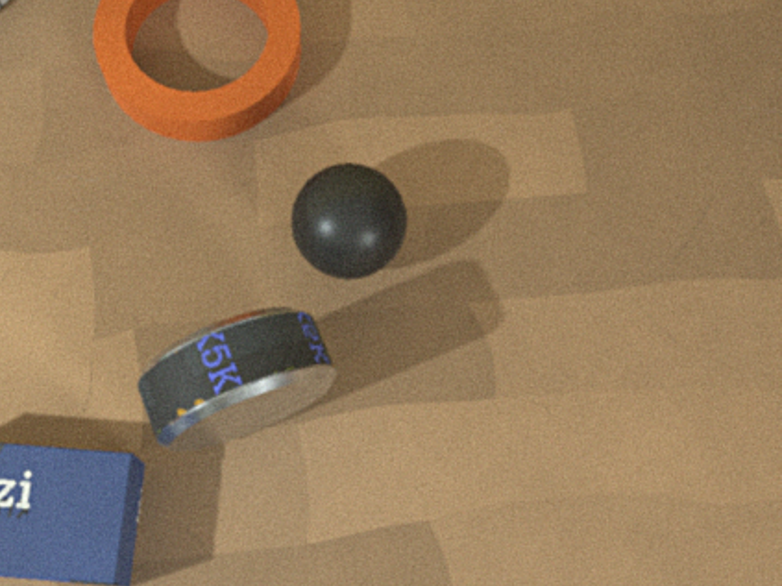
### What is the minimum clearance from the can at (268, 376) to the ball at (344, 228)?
2.9 cm

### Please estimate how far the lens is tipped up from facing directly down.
18 degrees

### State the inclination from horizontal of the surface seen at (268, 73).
1 degree

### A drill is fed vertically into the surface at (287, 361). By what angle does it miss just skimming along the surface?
58 degrees

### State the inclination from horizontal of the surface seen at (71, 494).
0 degrees

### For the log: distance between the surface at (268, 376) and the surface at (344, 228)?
8.8 cm

